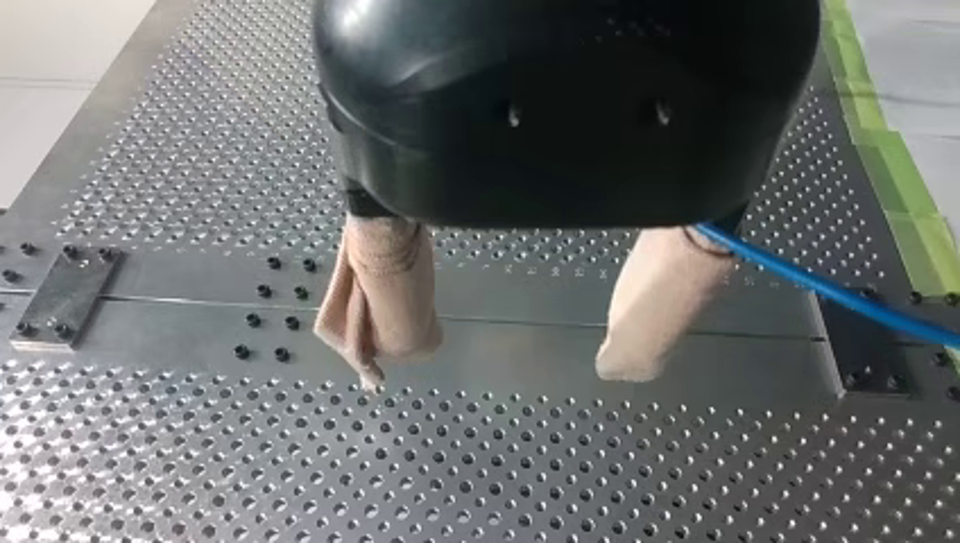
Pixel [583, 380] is 0.0 in above the tabletop.
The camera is 17.2 in above the tabletop.
